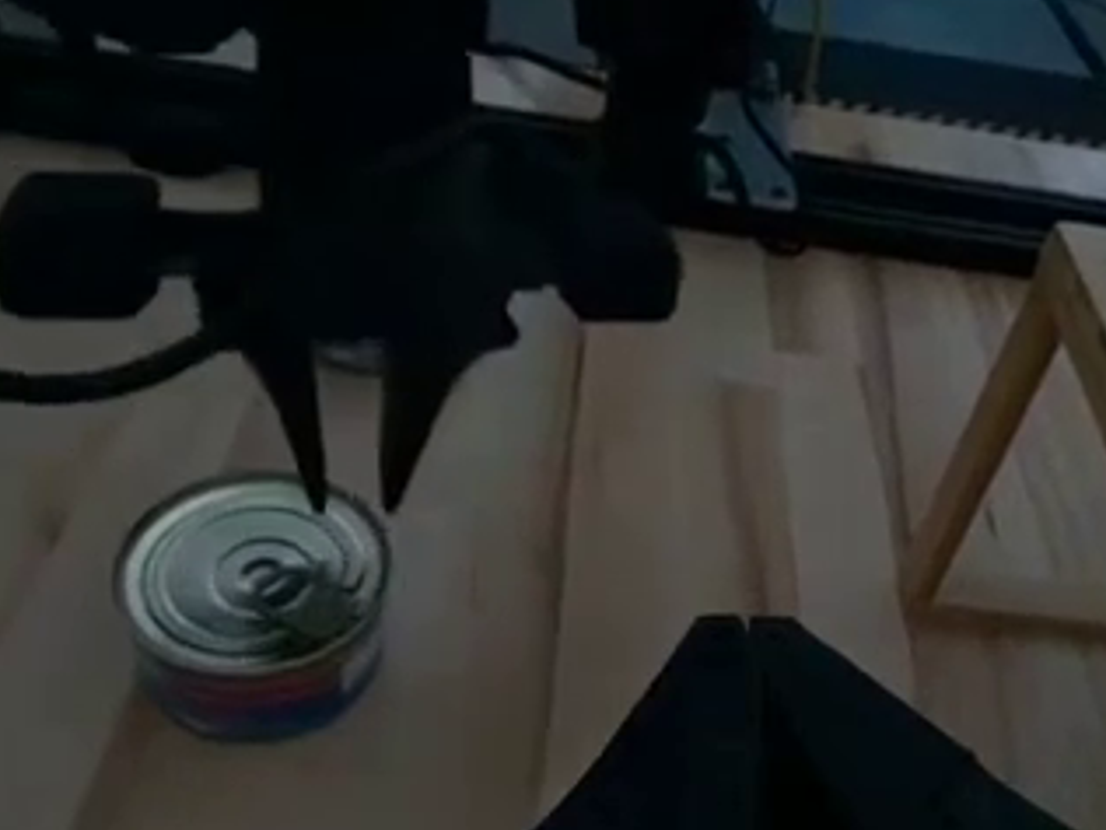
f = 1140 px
For the tin at x=246, y=593, the width is 7.9 cm.
The depth of the tin at x=246, y=593 is 35.8 cm.
